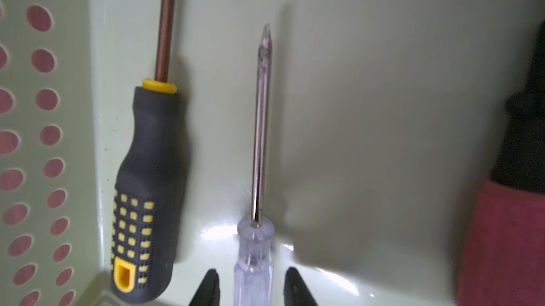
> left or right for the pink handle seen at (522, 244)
right
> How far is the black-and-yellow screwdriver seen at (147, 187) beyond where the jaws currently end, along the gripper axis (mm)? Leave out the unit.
15
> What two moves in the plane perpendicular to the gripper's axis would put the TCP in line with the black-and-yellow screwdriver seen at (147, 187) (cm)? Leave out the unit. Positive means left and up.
[+4.5, +3.5]
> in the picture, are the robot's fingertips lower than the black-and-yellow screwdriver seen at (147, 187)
yes
